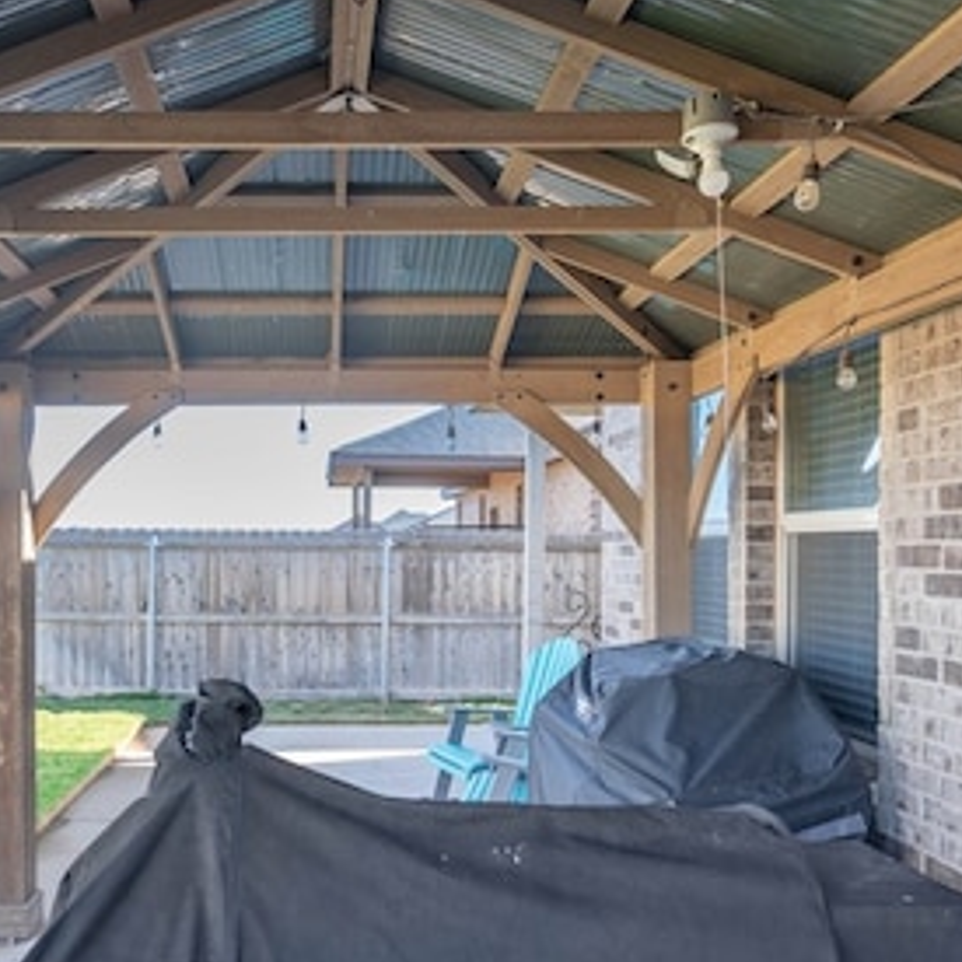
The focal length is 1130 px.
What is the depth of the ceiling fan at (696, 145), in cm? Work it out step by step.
Edge pixels: (727, 97), (675, 178)
Real size: about 23.4 cm
Apparent size = sqrt((727 - 675)^2 + (178 - 97)^2) = 96 px
Depth = focal length * real size / apparent size = 1130 * 23.4 / 96 = 275.4 cm
